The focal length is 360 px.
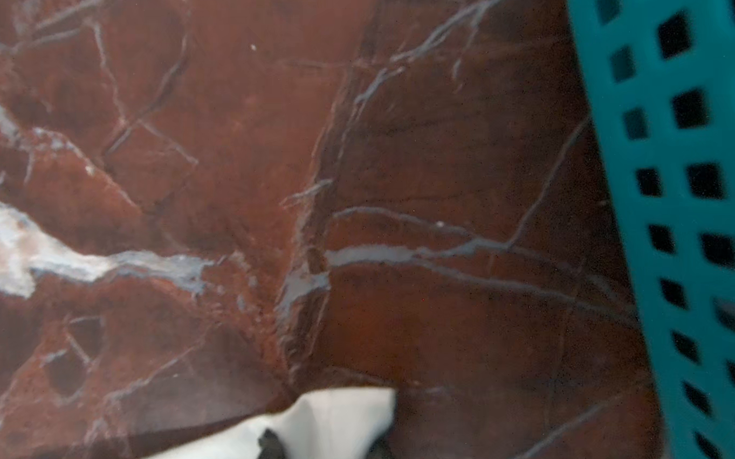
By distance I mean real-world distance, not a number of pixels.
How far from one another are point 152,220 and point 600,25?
10.7cm

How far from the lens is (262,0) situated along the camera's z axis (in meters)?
0.088

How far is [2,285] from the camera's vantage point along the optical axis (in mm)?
84

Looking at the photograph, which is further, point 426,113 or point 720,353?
point 426,113

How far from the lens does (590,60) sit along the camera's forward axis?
86 mm

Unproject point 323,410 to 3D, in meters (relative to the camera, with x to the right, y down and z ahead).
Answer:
(-0.012, 0.045, 0.093)

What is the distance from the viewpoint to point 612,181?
9.0 centimetres

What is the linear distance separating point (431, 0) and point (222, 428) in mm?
114

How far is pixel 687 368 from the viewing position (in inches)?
3.21

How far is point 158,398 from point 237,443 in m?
0.024

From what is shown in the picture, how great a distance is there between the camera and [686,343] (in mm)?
82

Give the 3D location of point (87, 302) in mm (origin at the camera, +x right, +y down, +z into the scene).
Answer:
(-74, 18, 86)

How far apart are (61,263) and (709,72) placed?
13.3 centimetres

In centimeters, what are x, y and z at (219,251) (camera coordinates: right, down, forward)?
(-3.8, 0.5, 8.9)

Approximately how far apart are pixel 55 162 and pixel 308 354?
0.080 metres

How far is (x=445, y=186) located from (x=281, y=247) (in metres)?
0.044

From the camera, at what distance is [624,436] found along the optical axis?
10.2cm

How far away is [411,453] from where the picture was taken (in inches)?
3.80

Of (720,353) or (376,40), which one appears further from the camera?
(376,40)

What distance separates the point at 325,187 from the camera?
9.2 centimetres
